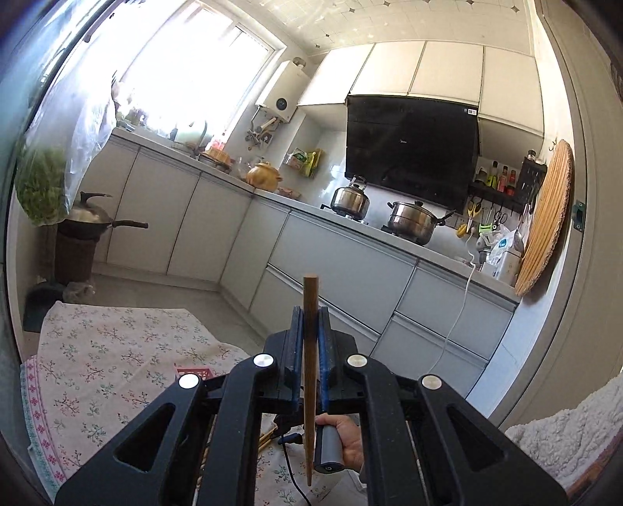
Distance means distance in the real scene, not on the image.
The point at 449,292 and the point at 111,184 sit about one hundred fifty-five centimetres from each other.
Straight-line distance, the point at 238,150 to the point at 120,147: one hundred twelve centimetres.
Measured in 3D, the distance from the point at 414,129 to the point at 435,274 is ninety-four centimetres.
